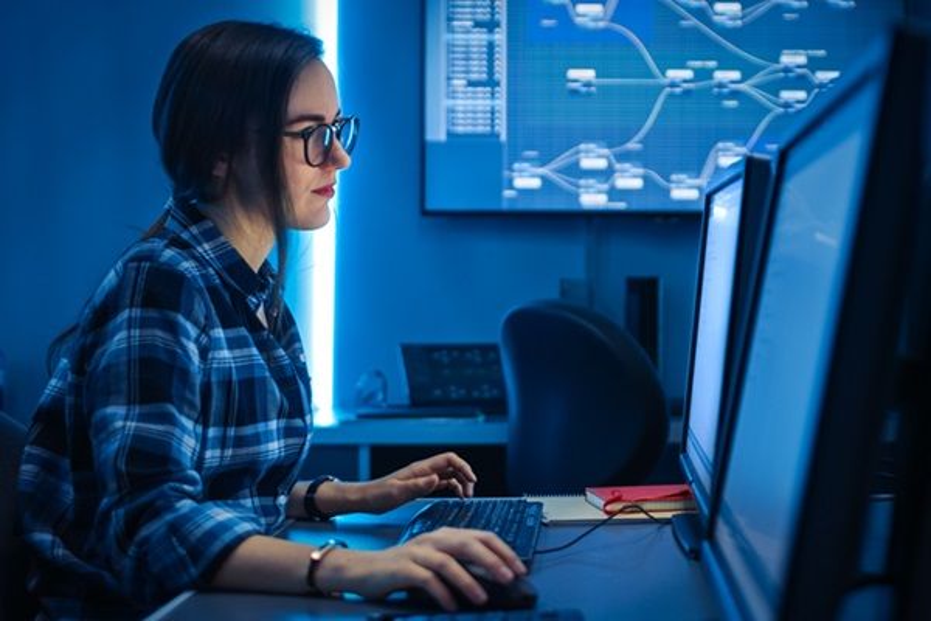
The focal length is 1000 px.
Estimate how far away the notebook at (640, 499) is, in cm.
135.2
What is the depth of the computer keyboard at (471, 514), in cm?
123.1
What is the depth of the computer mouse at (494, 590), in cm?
88.4
